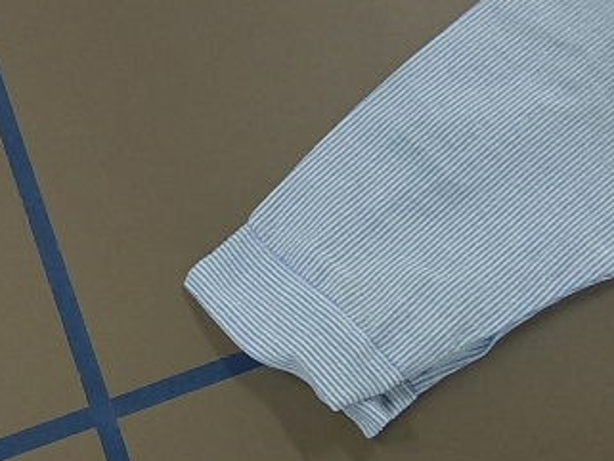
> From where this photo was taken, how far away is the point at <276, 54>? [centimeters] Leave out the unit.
46.2
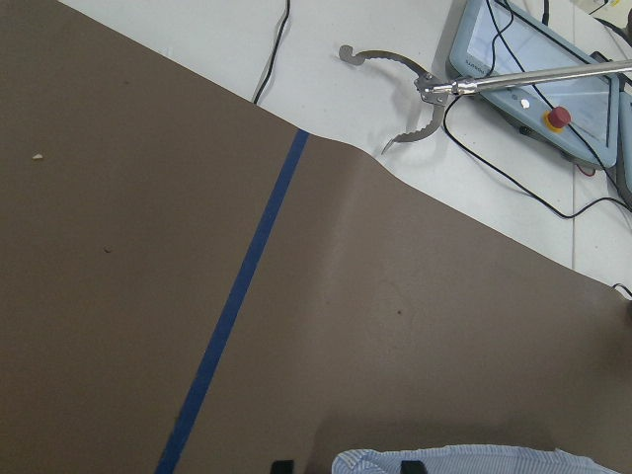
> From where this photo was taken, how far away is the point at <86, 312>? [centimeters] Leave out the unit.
26.8
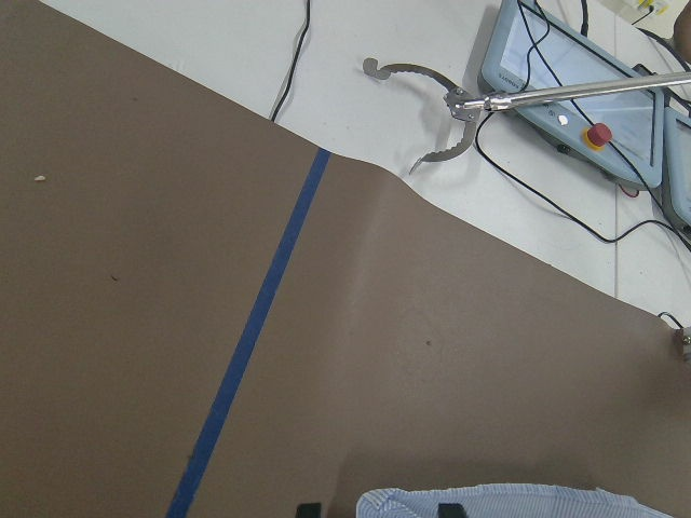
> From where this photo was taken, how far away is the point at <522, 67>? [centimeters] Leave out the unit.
66.3
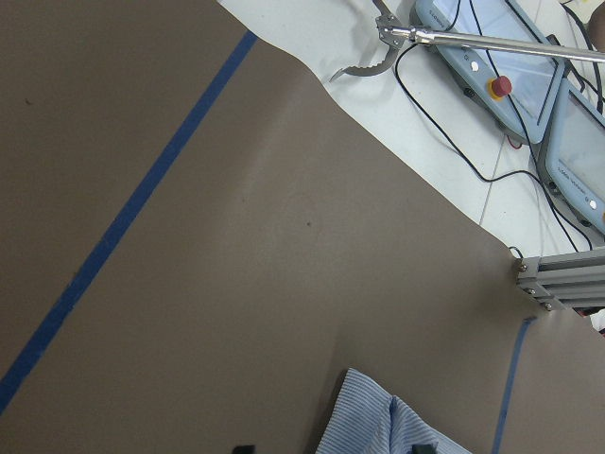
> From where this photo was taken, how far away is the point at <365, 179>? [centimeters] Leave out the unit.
40.0
